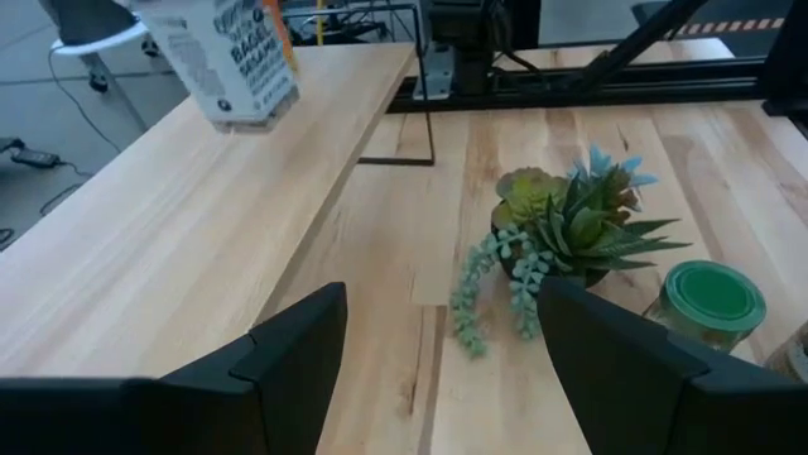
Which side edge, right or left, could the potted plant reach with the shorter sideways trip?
Right.
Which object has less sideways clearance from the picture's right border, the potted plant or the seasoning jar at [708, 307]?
The seasoning jar.
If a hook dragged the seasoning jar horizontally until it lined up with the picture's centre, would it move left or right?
Left.
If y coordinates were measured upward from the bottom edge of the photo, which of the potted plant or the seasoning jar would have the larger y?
The potted plant.
